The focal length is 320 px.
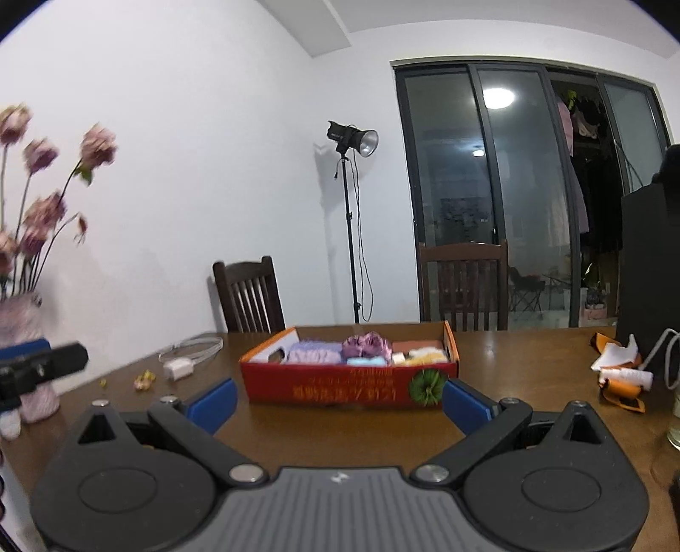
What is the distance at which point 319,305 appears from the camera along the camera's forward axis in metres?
2.013

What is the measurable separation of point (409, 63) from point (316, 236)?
1473mm

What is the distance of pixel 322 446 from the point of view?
1.161 ft

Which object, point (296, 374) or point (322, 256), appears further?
point (322, 256)

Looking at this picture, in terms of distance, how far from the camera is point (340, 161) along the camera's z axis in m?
1.881

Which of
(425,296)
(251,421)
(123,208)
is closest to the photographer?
(251,421)

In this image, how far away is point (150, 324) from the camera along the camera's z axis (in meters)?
0.796

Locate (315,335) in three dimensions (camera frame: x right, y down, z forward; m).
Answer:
(-0.057, 0.062, 0.681)

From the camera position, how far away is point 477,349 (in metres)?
0.618

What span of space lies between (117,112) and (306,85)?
5.294ft

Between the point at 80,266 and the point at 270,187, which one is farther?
the point at 270,187

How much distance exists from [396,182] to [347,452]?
1.926 meters

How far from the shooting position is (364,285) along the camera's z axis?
210.3 cm

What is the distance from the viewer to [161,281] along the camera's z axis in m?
0.841

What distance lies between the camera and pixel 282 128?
154.1 centimetres

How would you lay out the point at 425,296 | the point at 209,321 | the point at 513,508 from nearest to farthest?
the point at 513,508 < the point at 209,321 < the point at 425,296

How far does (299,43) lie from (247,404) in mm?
2387

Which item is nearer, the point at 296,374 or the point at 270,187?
the point at 296,374

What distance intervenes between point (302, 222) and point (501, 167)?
55.07 inches

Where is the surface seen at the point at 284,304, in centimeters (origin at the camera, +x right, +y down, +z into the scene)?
(-29.0, -1.2, 157.5)

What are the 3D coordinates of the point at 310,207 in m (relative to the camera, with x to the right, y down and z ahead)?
(-0.198, -0.619, 1.903)

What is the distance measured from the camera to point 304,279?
182.1 centimetres

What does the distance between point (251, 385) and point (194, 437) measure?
44.1cm
